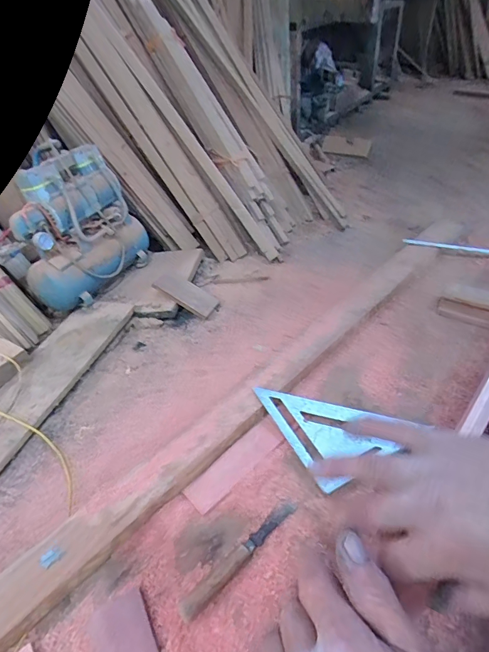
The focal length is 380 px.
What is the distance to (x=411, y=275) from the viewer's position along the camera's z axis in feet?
4.306

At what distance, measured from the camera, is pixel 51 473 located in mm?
883

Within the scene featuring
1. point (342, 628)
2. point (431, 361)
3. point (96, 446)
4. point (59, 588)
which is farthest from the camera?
point (431, 361)

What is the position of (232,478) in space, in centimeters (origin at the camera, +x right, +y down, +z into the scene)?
(-2.7, 32.9, 82.7)

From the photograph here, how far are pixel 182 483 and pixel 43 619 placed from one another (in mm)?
317

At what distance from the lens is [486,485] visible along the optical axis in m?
0.232

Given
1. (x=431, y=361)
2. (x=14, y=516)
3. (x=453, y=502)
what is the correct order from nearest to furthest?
(x=453, y=502)
(x=14, y=516)
(x=431, y=361)

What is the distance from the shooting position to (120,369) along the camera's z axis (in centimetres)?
113.1

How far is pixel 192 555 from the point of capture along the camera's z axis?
72.1 centimetres

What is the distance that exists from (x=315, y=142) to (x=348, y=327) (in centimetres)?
171.2

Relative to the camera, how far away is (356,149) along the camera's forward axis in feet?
7.746

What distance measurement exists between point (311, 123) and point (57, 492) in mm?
2507

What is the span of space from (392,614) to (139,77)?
1.683 meters

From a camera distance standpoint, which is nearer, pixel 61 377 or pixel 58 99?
pixel 61 377

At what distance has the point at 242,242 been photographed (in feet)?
5.122

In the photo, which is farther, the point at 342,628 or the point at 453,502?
the point at 453,502

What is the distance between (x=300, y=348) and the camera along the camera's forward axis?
108.2cm

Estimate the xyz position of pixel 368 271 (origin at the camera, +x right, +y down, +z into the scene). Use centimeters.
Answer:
(45.7, -20.3, 140.3)

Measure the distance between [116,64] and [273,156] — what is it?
701 millimetres

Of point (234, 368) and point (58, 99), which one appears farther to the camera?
point (58, 99)

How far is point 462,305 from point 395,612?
1093 mm

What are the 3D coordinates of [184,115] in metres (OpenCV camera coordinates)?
(-0.235, -0.817, 1.446)

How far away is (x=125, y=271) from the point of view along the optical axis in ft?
4.831
